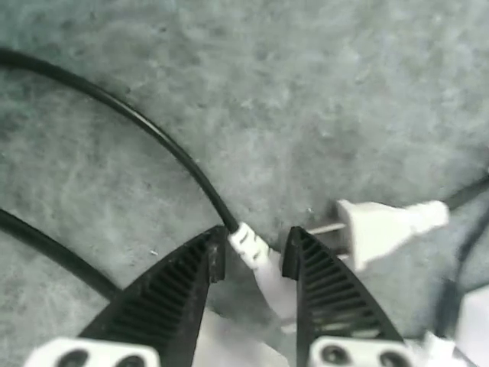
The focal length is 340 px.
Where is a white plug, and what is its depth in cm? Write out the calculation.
Location: (279, 290)
Edges: (255, 278), (279, 263)
Size in the image = √((279 - 255)² + (278 - 263)²) = 28 px
Real size ≈ 1.0 cm
Distance = focal length · real size / size in the image = 340 · 1.0 / 28 = 12.1 cm
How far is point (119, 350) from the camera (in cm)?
7.2
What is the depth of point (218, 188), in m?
0.12
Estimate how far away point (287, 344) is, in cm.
14.6
